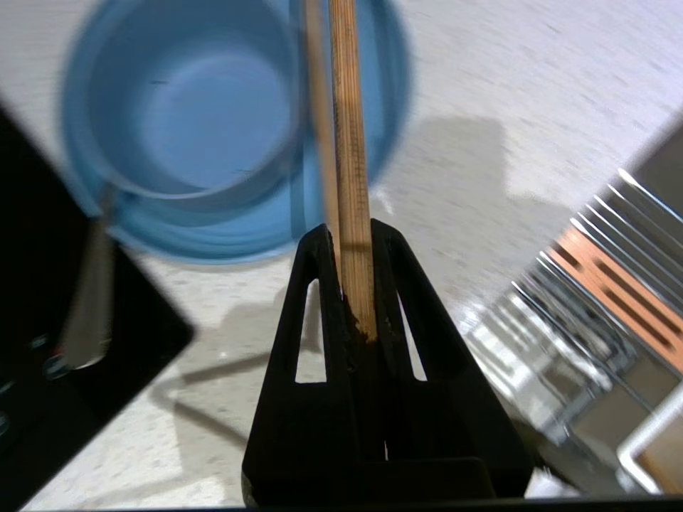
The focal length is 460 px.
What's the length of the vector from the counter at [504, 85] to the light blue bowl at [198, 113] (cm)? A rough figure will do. 18 cm
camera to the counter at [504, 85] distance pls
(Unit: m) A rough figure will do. 0.27 m
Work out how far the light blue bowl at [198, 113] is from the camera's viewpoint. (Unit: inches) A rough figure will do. 11 in
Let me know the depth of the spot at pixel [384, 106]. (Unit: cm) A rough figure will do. 26 cm
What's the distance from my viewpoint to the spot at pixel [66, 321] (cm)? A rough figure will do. 26 cm
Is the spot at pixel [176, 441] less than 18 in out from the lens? yes
